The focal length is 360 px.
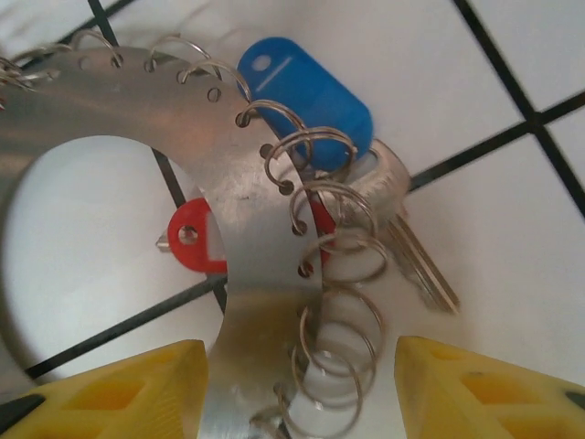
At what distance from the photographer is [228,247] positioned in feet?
0.356

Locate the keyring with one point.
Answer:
(247, 210)

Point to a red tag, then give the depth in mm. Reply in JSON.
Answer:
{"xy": [194, 240], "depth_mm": 108}

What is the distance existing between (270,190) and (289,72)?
0.036 metres

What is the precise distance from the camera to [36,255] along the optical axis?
12.4cm

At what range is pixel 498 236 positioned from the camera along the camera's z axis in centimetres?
9.6

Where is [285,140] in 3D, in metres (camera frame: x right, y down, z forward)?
(-0.002, -0.024, 0.103)

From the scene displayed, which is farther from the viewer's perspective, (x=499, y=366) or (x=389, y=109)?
(x=389, y=109)

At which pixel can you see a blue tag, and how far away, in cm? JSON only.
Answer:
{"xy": [306, 91], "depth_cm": 10.4}

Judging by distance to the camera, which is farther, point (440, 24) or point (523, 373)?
point (440, 24)

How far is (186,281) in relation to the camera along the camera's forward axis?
11.2 cm

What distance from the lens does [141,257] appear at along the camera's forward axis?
11.6 cm

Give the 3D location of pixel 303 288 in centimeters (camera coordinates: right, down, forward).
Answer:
(0.3, 1.8, 10.2)

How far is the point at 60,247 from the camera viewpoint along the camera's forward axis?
0.122m

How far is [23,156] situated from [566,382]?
166mm

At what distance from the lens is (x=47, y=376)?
0.397 feet

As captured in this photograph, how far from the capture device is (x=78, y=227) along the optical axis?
12.1cm

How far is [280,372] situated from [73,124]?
0.106 m

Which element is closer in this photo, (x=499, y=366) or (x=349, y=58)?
(x=499, y=366)
